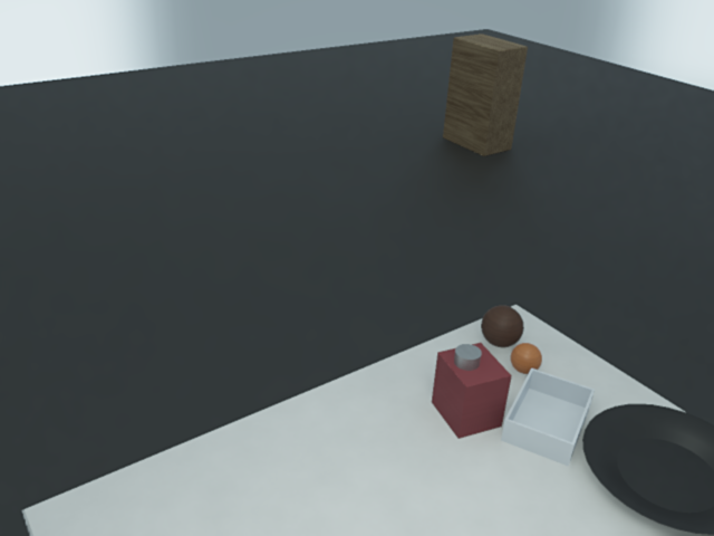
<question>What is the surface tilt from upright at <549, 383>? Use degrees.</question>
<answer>approx. 0°</answer>
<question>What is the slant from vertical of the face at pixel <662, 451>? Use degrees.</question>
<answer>approx. 90°</answer>
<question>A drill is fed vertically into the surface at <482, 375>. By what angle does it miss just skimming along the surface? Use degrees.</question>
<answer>approx. 89°</answer>
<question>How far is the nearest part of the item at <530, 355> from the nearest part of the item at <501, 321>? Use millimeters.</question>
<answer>approx. 14mm</answer>
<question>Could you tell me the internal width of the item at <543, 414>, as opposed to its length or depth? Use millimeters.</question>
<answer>approx. 71mm</answer>
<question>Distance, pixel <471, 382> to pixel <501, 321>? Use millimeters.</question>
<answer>approx. 175mm</answer>
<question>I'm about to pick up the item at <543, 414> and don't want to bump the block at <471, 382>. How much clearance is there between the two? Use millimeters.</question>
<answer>approx. 6mm</answer>
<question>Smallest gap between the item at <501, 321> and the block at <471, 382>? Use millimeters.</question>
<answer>approx. 86mm</answer>
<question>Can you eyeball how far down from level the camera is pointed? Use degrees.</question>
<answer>approx. 30°</answer>
